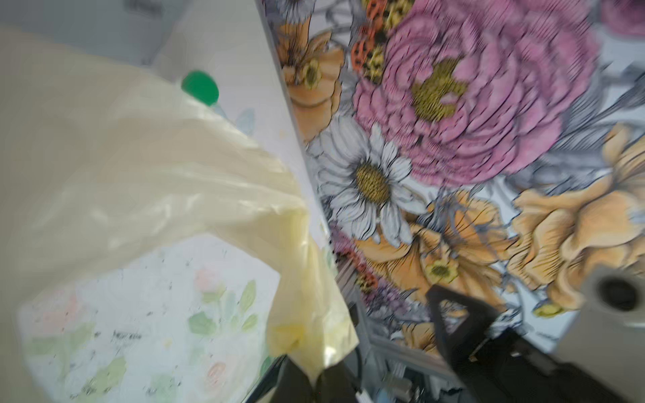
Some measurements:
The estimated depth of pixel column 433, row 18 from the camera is 39.0 cm.
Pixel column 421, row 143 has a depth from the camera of 47.0 cm.
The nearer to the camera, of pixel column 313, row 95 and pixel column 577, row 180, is pixel column 577, row 180.
